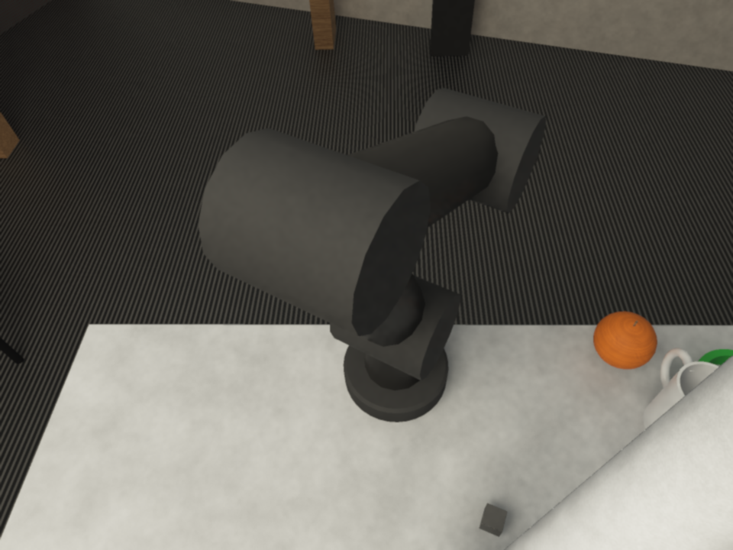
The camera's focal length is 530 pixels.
| distance camera to the block located at (493, 519) (m) | 0.567 |
| measured depth of point (395, 43) (m) | 3.027 |
| distance from camera to point (499, 512) (m) | 0.571 |
